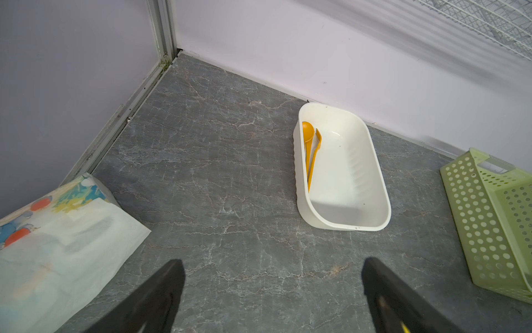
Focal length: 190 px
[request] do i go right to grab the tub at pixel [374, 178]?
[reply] Yep.
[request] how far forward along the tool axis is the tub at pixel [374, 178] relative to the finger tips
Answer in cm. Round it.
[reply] That'd be 25 cm.
